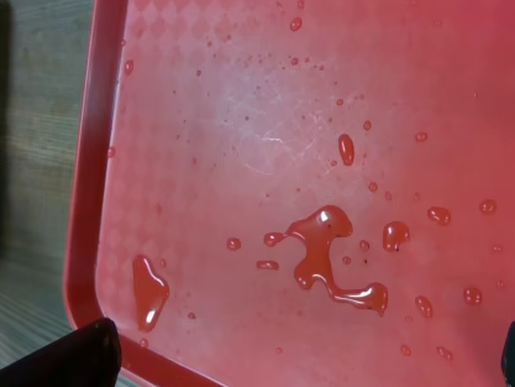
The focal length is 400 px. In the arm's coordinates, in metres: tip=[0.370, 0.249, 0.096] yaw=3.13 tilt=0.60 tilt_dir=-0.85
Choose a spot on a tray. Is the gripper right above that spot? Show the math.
Tray: pixel (508, 84)
Spot straight below the gripper: (403, 267)
Gap right in the picture ≈ 0.045 m
Gap up in the picture ≈ 0.083 m
Picture right, in the arm's axes = (cos(yaw), sin(yaw)) = (cos(3.13), sin(3.13)) = (-1.000, 0.012)
Picture up, in the arm's axes = (-sin(yaw), cos(yaw)) = (-0.012, -1.000)
Move = gap right × picture right + gap up × picture up = 0.045 × (-1.000, 0.012) + 0.083 × (-0.012, -1.000) = (-0.046, -0.082) m
New position = tip + move = (0.370, 0.249) + (-0.046, -0.082) = (0.324, 0.167) m
Distance to move = √((-0.046)² + (-0.082)²) = 0.094 m
Lined up (within 0.02 m)? 0.094 ≥ 0.02, so no
